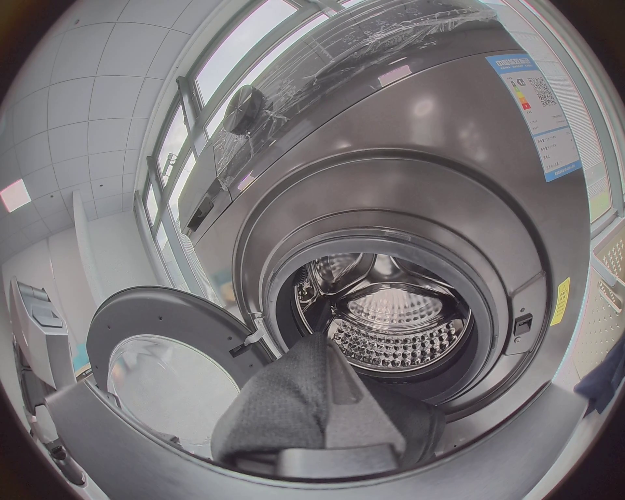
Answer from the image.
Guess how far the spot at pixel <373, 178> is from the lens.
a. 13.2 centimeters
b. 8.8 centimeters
a
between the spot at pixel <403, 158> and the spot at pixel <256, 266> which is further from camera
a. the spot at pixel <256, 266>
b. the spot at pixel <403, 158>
a
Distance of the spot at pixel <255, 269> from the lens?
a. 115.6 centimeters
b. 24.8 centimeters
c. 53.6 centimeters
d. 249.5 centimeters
b
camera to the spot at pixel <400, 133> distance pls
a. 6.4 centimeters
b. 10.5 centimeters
b
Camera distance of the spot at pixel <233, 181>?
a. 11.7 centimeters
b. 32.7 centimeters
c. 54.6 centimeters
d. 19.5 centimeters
d
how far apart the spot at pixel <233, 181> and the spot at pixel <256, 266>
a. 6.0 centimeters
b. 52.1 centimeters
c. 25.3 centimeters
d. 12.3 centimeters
d
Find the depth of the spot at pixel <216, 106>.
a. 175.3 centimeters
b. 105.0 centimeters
b
